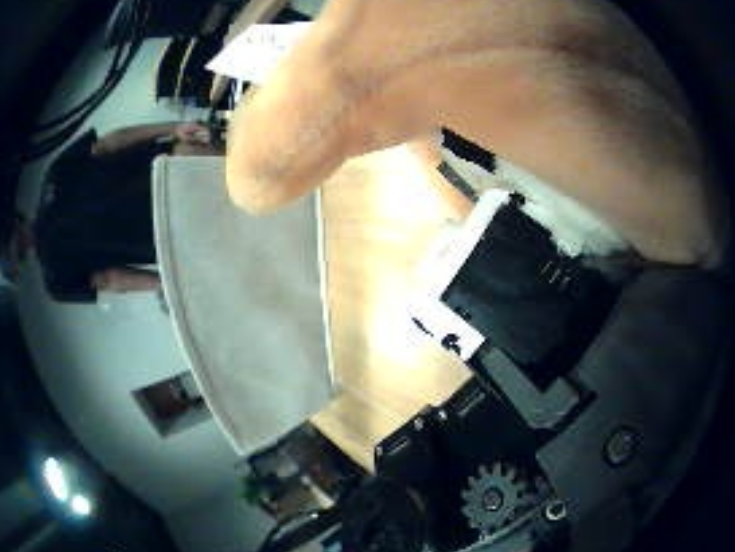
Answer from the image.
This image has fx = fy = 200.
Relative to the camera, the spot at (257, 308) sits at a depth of 6.7 inches.
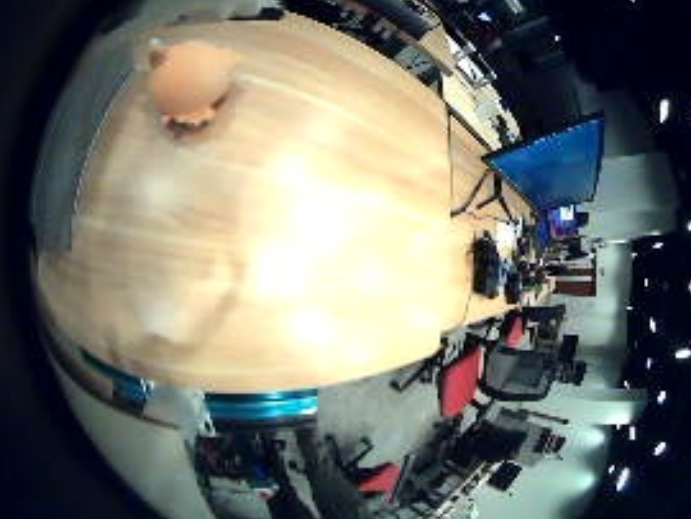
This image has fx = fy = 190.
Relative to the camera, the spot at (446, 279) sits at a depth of 19.8 inches.
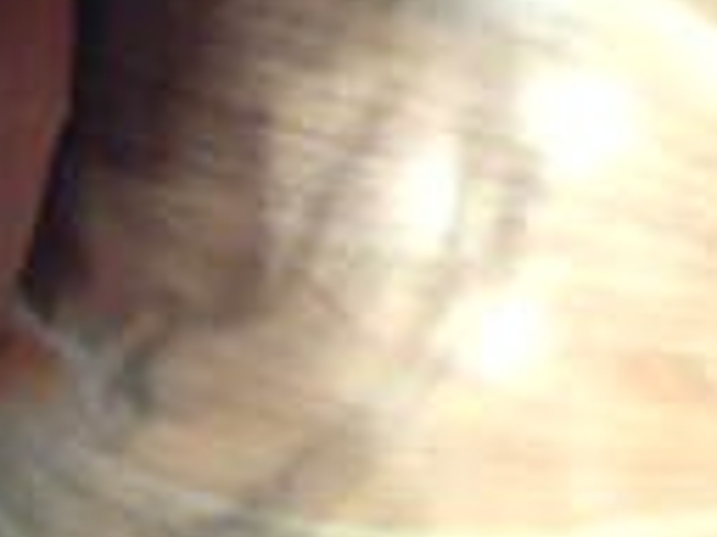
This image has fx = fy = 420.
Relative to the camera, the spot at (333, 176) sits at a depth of 3.5 inches.
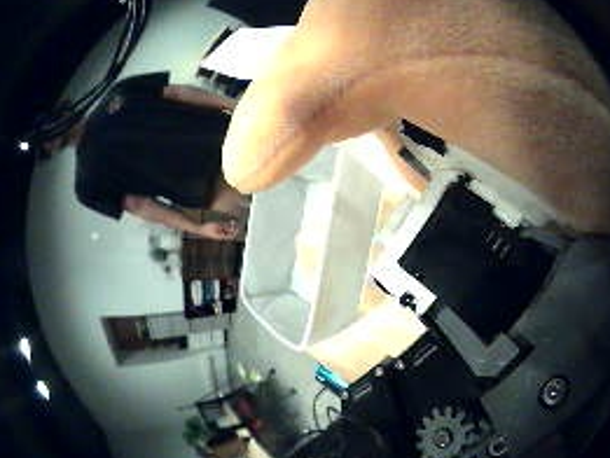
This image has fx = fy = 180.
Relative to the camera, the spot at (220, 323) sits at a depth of 110.1 inches.
